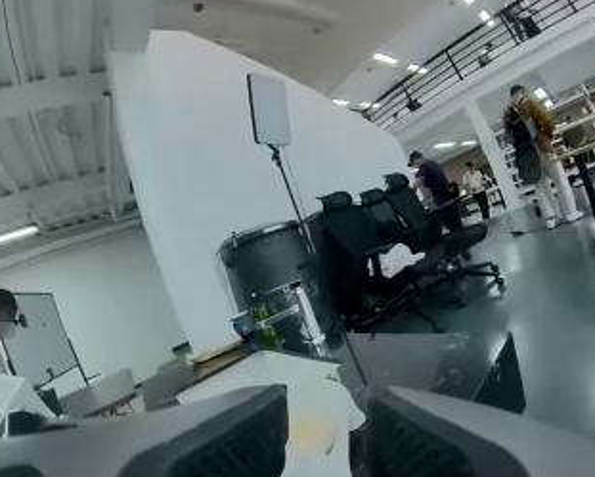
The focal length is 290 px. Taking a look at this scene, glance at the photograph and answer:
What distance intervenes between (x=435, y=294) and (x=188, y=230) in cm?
210.5

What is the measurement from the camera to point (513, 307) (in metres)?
1.569

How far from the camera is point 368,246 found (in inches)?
87.60

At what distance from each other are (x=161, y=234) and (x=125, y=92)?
94.5 centimetres

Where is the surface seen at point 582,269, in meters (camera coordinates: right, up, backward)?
(2.054, -0.214, -1.518)

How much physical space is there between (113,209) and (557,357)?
5.151 meters

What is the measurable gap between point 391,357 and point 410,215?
6.662ft

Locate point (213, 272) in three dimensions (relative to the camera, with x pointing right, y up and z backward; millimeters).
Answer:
(-506, -205, -1688)

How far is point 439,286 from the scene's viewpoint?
2529mm

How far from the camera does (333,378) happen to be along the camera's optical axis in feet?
1.742

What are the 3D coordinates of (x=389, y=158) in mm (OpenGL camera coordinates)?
(1427, 1269, -4276)

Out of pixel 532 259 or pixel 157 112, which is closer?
pixel 157 112

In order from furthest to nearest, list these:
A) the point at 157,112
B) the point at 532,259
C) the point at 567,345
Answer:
the point at 532,259 → the point at 157,112 → the point at 567,345

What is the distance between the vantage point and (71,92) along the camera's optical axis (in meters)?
1.803

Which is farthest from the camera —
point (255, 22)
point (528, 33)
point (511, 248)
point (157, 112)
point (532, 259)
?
point (255, 22)

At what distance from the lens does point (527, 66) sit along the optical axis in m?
3.923

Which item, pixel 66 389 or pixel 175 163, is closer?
pixel 175 163

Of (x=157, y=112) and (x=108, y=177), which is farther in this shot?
(x=108, y=177)

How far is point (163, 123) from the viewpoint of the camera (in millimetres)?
1736

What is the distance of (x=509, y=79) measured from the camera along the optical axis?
4.230 metres

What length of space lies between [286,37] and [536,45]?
5709 millimetres

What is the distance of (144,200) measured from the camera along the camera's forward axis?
1601mm

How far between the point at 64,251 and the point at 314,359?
515.2cm
